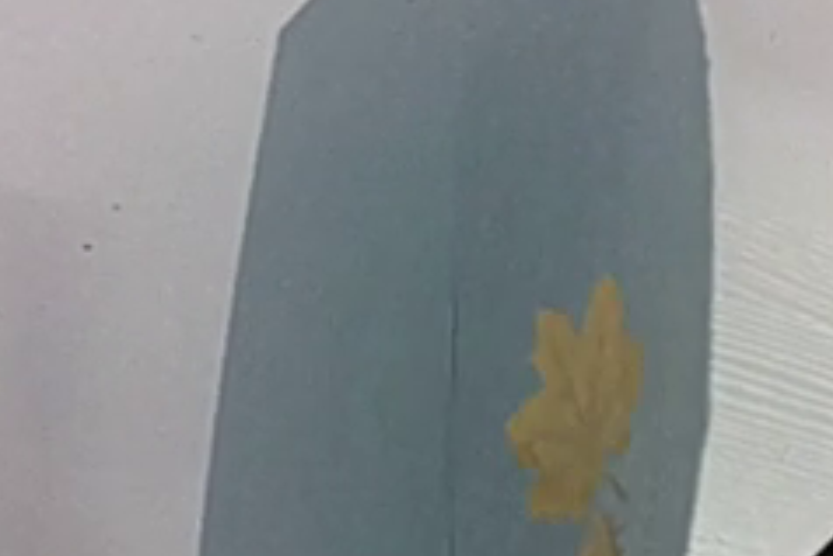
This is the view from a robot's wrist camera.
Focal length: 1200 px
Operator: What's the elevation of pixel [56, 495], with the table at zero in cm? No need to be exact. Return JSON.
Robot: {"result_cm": 0}
